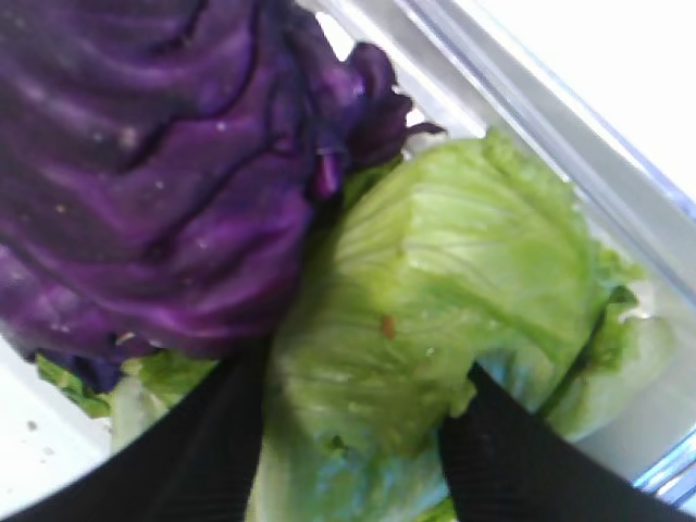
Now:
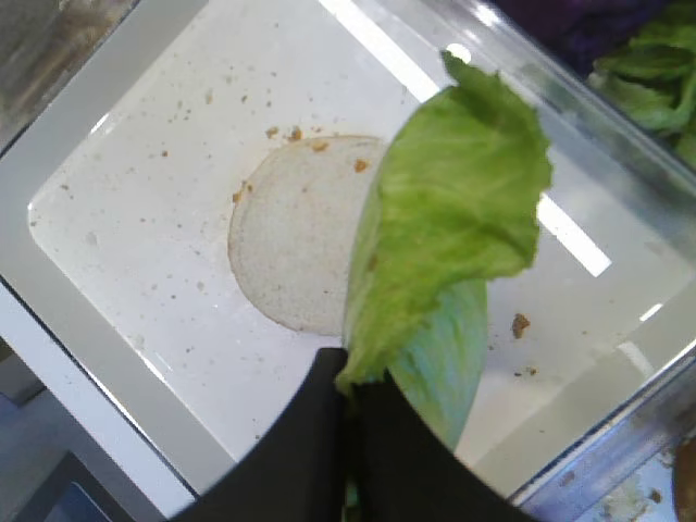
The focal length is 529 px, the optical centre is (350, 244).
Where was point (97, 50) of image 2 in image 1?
out of view
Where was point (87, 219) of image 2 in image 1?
out of view
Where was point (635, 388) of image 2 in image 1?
out of view
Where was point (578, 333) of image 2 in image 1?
out of view
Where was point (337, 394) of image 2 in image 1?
on the gripper
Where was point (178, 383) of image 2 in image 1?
out of view
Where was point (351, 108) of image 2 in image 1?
out of view
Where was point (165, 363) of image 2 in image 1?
out of view
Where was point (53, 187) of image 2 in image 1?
out of view
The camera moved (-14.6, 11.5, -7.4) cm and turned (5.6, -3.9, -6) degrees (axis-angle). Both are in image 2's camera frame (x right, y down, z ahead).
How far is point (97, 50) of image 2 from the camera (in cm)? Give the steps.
Same point in image 1: out of view, so can't triangulate
Estimated depth ~ 24.9 cm
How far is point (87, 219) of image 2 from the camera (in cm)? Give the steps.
Same point in image 1: out of view, so can't triangulate
Estimated depth ~ 25.9 cm
